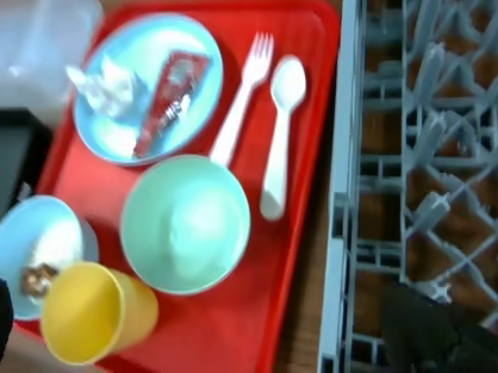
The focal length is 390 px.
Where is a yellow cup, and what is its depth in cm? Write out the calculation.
Pixel: (99, 306)
Endpoints: (45, 298), (144, 338)
Size in the image = √((144 − 45)² + (338 − 298)²) = 107 px
Actual size ≈ 8.9 cm
Distance from the camera = focal length × actual size ÷ size in the image = 390 × 8.9 ÷ 107 = 32.4 cm
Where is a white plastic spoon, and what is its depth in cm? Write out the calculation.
Pixel: (287, 85)
Endpoints: (265, 216), (294, 56)
Size in the image = √((294 − 265)² + (216 − 56)²) = 163 px
Actual size ≈ 16.4 cm
Distance from the camera = focal length × actual size ÷ size in the image = 390 × 16.4 ÷ 163 = 39.2 cm
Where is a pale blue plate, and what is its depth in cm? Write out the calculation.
Pixel: (166, 32)
Endpoints: (125, 165), (175, 15)
Size in the image = √((175 − 125)² + (165 − 15)²) = 158 px
Actual size ≈ 18.8 cm
Distance from the camera = focal length × actual size ÷ size in the image = 390 × 18.8 ÷ 158 = 46.4 cm
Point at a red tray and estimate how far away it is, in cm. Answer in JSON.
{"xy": [218, 327], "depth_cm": 34.1}
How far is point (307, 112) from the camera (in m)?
0.372
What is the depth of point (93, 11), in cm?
51.9
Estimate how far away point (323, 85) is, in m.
0.369
